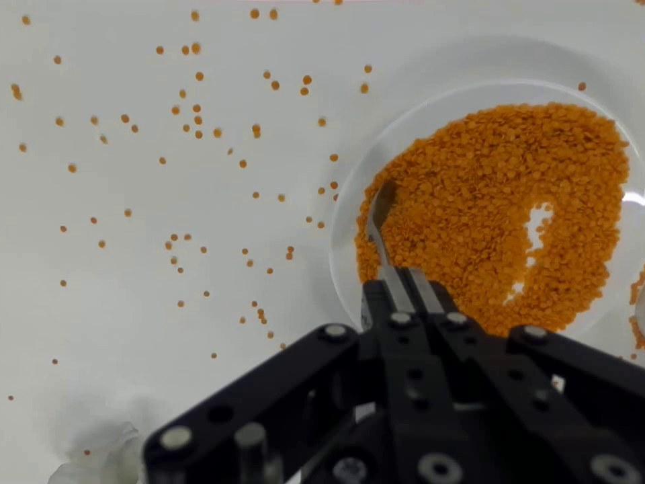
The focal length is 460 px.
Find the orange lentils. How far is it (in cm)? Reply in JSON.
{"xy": [479, 169], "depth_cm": 26.4}
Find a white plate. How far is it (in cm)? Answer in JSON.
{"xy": [635, 225], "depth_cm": 27.0}
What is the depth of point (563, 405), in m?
0.086
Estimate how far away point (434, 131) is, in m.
0.257
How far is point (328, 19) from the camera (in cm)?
24.3
